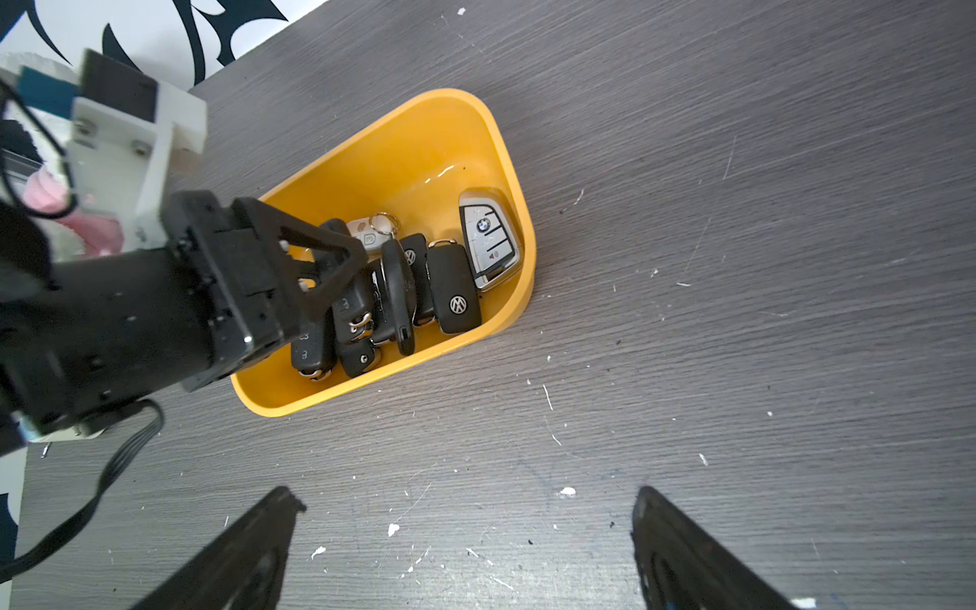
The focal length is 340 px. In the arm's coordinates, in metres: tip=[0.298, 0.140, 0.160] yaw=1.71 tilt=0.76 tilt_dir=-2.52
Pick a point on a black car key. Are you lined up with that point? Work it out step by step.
Black car key: at (449, 270)
Where the gripper would land if lowered vertically: (564, 431)
Error right in the image ≈ -0.074 m
Error up in the image ≈ 0.104 m
Image right, in the arm's axes = (cos(yaw), sin(yaw)) = (cos(1.71), sin(1.71)) = (-0.139, 0.990)
Image up, in the arm's axes = (-sin(yaw), cos(yaw)) = (-0.990, -0.139)
Move = error right · image right + error up · image up = -0.074 · (-0.139, 0.990) + 0.104 · (-0.990, -0.139) = (-0.093, -0.088) m
Target = tip + move = (0.298, 0.140) + (-0.093, -0.088) = (0.205, 0.052) m
Distance to move = √((-0.093)² + (-0.088)²) = 0.128 m
Lined up (within 0.02 m)? 0.128 ≥ 0.02, so no
